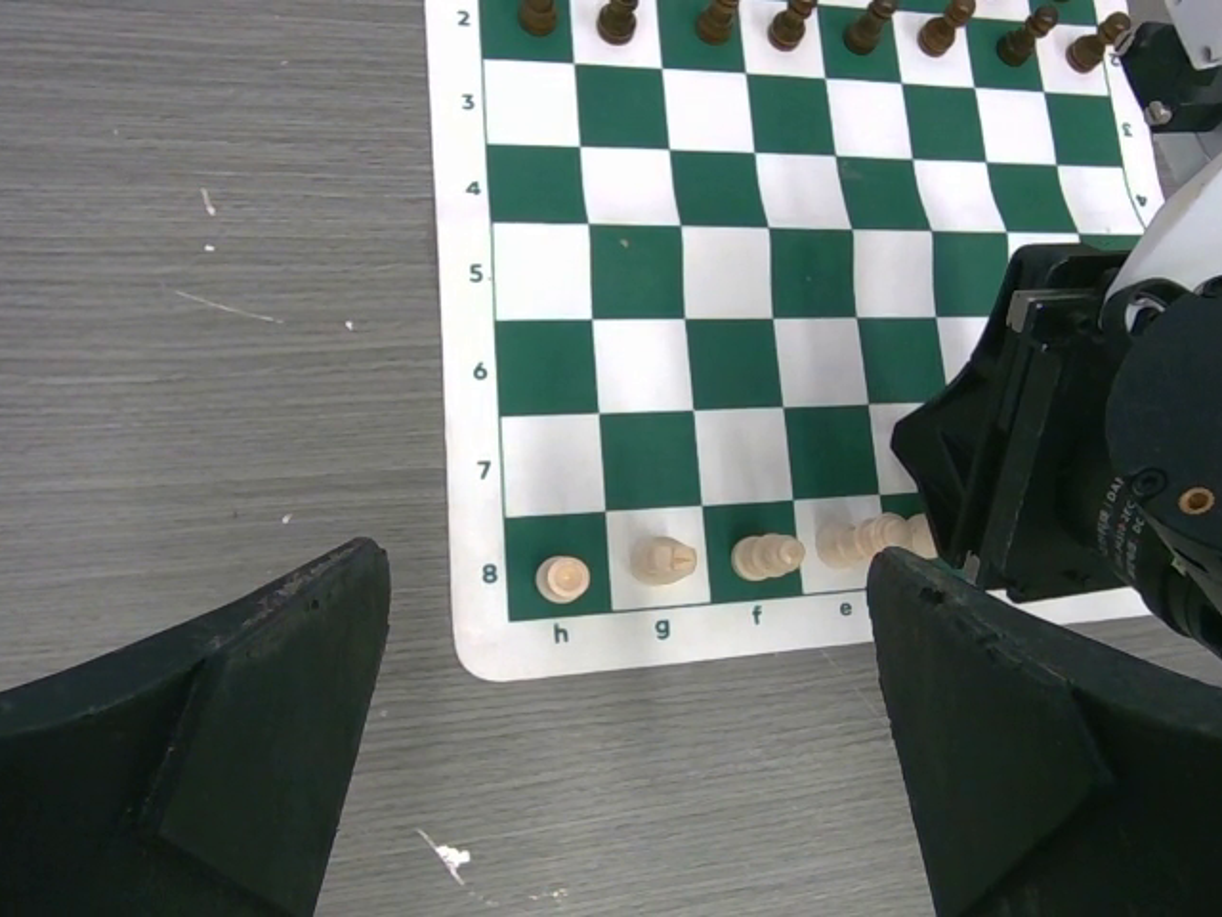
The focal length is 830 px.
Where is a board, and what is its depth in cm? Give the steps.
Pixel: (737, 214)
Edges: (791, 52), (816, 646)
Apparent size = sqrt((816 - 791)**2 + (646 - 52)**2) = 595 px
True size ~ 25.1 cm
Depth = focal length * true size / apparent size = 830 * 25.1 / 595 = 35.0 cm
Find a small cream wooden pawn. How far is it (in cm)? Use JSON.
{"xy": [766, 554], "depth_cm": 29.2}
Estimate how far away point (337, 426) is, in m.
0.291
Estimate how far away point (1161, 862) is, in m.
0.066
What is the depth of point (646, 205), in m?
0.329
